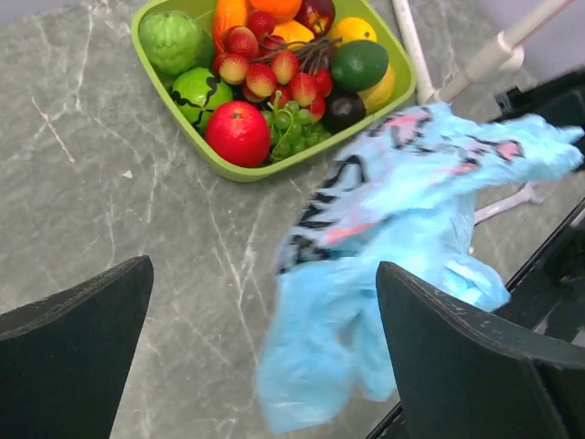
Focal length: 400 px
What's the z-distance of the spot at (539, 346) from the camera? Report lengths in centimeters. Leave out the unit.
7.4
What's the z-distance of the spot at (479, 343) from the camera? Report lengths in centimeters. Leave out the unit.
7.6
Q: distance between the spot at (405, 135) and the spot at (539, 346)? Report lengths in centimeters. Leave out the unit.
15.9
Tell me the distance from the viewpoint to the spot at (569, 303). Report lengths in centimeters. Leave out the unit.
62.2
What's the straight distance from the spot at (415, 173) over to the spot at (566, 91)? Report lengths in centimeters. Leave out the unit.
15.1
What's farther from the viewpoint: the spot at (405, 135) or the spot at (566, 91)?
spot at (566, 91)
How long would a straight line from the spot at (569, 303) to the spot at (479, 343) be? Report lengths in centimeters. Leave out the unit.
68.3
